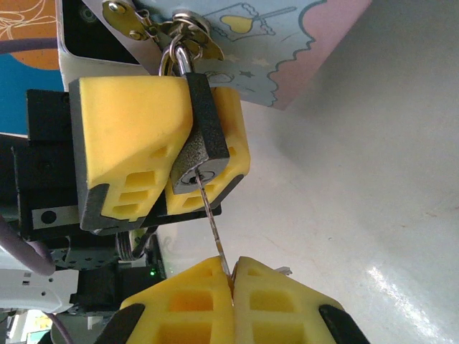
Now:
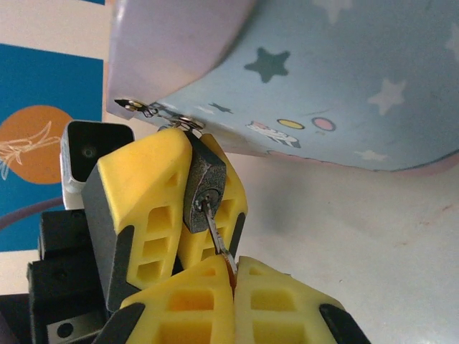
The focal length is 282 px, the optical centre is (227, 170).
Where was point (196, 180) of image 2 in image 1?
moved
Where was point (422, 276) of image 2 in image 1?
[409, 258]
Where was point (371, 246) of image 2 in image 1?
[370, 218]
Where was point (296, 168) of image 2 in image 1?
[314, 119]
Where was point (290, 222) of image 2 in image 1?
[294, 171]
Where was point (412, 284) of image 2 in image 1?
[396, 261]
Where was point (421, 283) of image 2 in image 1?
[405, 263]
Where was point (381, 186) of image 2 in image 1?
[399, 166]
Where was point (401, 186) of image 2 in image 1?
[421, 173]
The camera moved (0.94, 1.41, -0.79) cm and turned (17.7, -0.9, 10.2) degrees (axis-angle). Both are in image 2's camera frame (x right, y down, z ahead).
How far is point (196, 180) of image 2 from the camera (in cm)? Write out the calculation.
In image 1: it moved, so can't triangulate
Estimated depth ≈ 10.2 cm
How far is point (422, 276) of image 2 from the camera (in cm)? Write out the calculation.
In image 1: (409, 258)
Lens distortion: small
Without the rotation = (409, 258) rotated by (-17.7, 0.9, -10.2) degrees = (465, 326)
Disparity in y = 326 − 276 = 50 px
Pixels from centre = 326 − 170 = 156 px
Depth = (focal length × move down − pixels from centre × move ahead) / disparity = (282 × 1.41 − 156 × (-0.79)) / 50 = (397.62 − (-123.24)) / 50 = 520.86 / 50 = 10.4 cm
